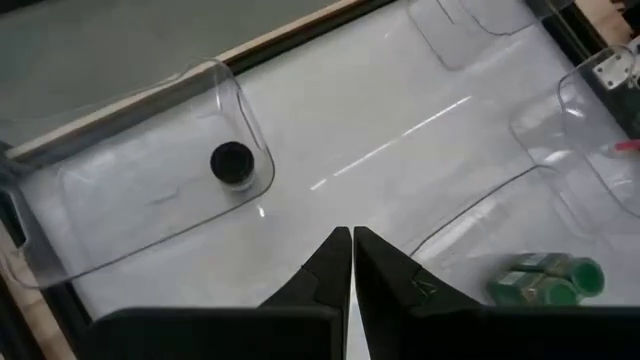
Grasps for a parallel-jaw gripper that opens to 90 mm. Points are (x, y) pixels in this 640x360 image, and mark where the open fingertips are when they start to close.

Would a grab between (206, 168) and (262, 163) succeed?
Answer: Yes

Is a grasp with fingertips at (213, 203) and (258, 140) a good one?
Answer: Yes

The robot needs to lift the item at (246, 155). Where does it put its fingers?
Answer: [[205, 179], [263, 160]]

